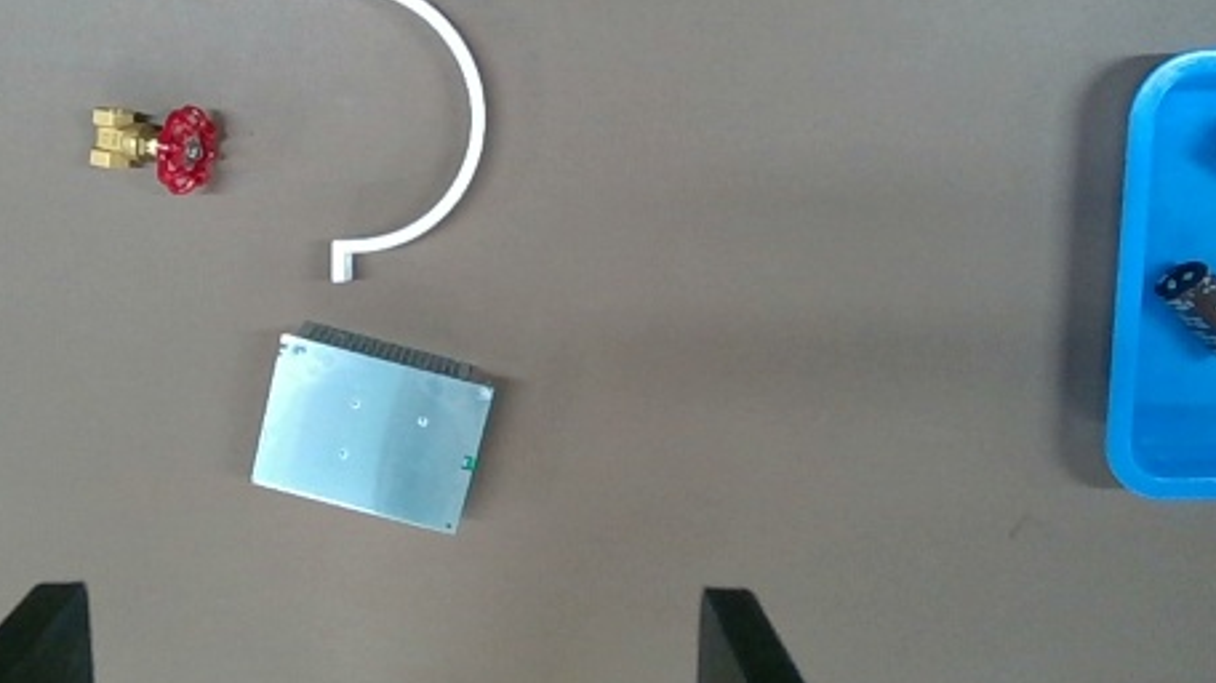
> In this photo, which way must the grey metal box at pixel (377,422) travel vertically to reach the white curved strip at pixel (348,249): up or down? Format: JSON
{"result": "up"}
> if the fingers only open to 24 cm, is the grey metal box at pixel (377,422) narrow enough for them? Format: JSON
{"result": true}
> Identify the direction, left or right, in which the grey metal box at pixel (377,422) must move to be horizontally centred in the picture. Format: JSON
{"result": "right"}
